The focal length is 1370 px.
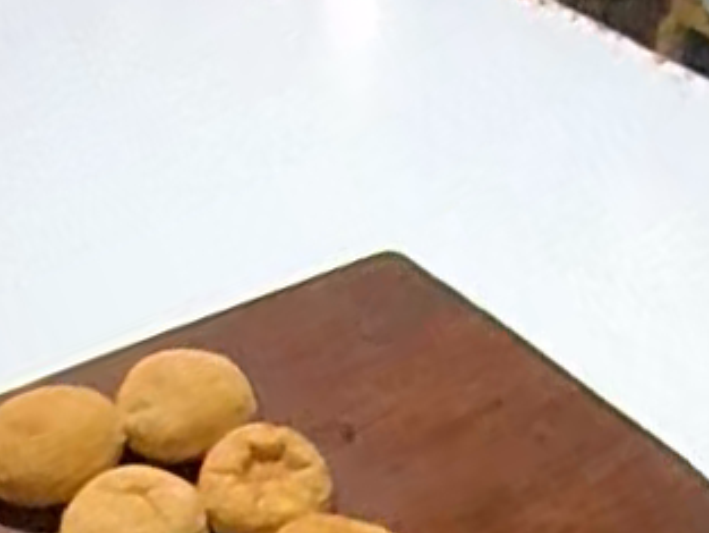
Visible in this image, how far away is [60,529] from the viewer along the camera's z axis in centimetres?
80.1

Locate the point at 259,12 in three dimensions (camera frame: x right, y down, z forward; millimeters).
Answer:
(-117, -308, 1664)

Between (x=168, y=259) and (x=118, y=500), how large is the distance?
1.143 metres

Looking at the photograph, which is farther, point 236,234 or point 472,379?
point 236,234

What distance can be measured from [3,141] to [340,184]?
1.471 ft

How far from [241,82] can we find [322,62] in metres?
0.125

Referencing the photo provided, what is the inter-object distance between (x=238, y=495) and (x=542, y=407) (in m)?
0.233

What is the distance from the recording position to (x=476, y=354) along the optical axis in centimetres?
99.4

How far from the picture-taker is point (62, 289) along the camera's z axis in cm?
187.8

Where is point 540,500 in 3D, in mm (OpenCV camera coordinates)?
(112, 144, 880)

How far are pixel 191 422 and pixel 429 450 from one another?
15.8 cm

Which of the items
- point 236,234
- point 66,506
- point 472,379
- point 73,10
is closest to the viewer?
point 66,506

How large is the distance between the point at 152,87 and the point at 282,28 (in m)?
0.218

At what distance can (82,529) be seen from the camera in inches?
31.26

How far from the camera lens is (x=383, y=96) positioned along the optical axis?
1706 millimetres

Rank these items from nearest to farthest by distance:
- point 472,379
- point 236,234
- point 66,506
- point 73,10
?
point 66,506 → point 472,379 → point 73,10 → point 236,234

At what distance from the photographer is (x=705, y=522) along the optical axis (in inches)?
34.05

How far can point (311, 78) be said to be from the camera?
1.715 meters

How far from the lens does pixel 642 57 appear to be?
1.454m

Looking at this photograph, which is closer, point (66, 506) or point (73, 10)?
point (66, 506)

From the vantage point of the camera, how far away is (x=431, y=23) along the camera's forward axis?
160.7 centimetres

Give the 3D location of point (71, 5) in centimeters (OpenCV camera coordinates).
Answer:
(-35.3, -32.6, 168.0)
